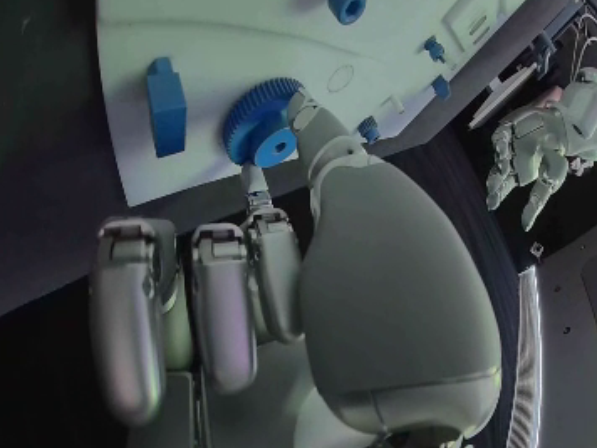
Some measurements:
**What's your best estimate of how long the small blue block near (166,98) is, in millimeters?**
Around 32 millimeters

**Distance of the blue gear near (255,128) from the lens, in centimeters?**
Around 12.3 centimeters

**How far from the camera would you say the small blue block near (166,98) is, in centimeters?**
Around 6.4 centimeters

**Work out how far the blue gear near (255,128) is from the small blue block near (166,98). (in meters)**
Around 0.061 meters

